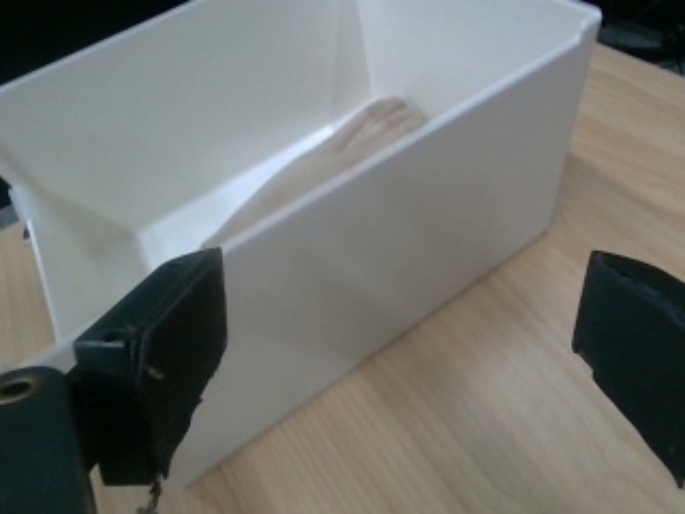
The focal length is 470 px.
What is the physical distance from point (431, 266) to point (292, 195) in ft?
0.41

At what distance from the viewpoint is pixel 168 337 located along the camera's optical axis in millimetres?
70

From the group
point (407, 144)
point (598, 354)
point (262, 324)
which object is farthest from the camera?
point (262, 324)

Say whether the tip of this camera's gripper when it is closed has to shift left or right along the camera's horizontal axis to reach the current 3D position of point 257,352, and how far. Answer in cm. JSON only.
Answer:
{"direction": "left", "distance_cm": 5.0}

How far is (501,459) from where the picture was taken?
23.7 centimetres

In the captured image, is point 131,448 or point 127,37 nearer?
point 131,448

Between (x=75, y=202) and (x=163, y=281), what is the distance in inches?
12.22

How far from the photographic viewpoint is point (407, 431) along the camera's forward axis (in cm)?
25.4

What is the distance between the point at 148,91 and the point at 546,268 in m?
0.29

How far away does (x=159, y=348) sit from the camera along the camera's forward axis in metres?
0.07

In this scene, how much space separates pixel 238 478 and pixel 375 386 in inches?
3.56

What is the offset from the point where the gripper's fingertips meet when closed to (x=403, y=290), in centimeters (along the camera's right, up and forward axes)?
(2.1, -1.2, 14.0)

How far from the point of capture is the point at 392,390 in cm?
26.9

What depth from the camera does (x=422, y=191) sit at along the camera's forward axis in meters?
0.21

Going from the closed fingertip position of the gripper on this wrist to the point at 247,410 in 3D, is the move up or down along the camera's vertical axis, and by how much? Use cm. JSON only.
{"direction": "down", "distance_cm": 7.2}

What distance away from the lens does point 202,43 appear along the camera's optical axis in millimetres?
322

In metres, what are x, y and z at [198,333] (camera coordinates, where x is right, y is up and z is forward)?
(-0.025, -0.013, 0.080)

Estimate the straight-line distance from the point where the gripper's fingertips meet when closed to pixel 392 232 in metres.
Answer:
0.10

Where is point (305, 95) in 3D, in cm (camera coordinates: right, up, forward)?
(-3.1, 13.5, 38.9)

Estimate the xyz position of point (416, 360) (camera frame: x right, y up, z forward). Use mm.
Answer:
(44, -62, 277)

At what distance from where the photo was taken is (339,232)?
0.19 metres

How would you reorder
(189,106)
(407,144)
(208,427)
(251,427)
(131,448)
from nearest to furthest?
(131,448) < (407,144) < (208,427) < (251,427) < (189,106)

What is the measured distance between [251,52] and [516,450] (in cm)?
31.5

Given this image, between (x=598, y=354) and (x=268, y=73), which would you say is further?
(x=268, y=73)

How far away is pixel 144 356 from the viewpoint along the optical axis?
0.06 m

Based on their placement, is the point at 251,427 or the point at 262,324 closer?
the point at 262,324

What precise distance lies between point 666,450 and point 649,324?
0.065 feet
